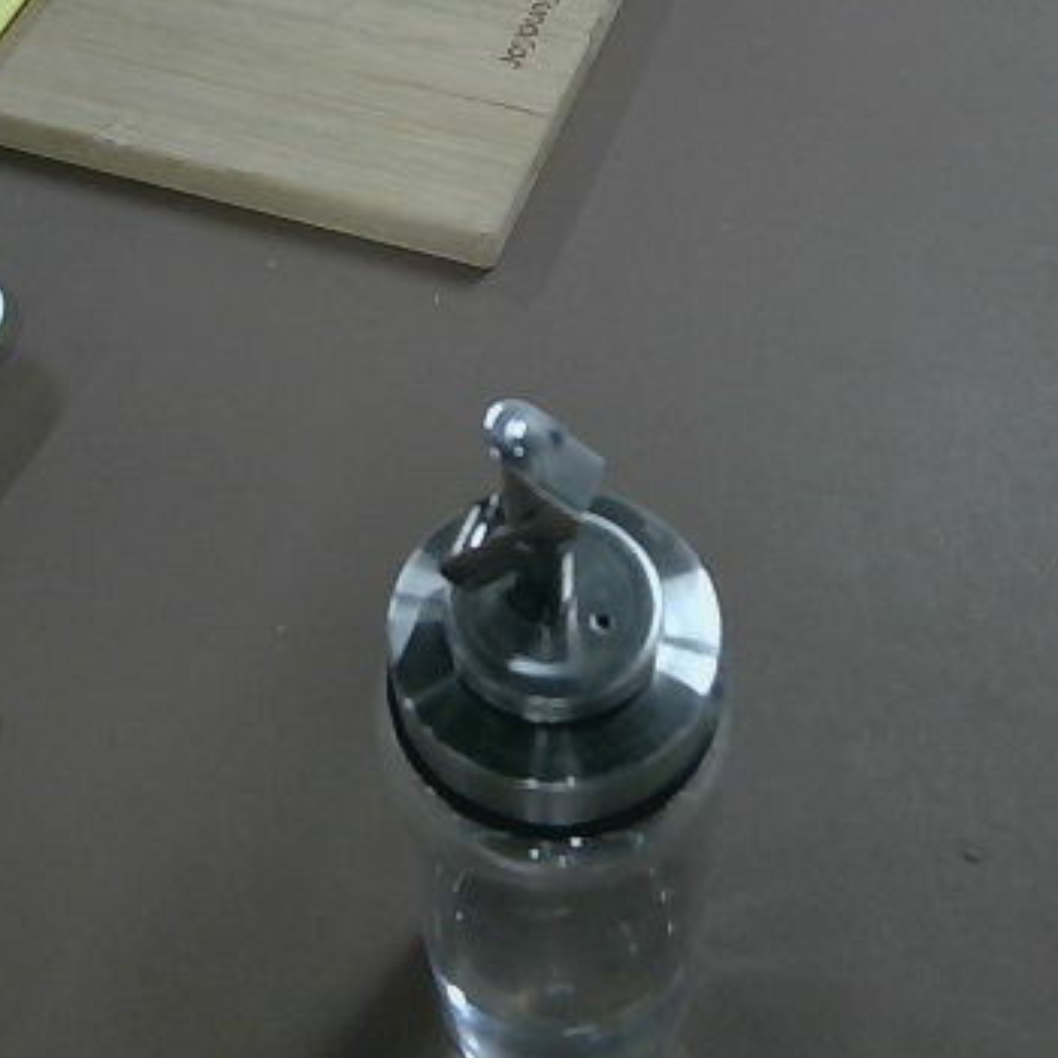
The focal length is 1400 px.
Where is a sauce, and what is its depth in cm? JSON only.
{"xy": [548, 953], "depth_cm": 23.9}
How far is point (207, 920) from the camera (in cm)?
34.3
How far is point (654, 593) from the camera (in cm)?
20.9
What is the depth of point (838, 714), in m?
0.375
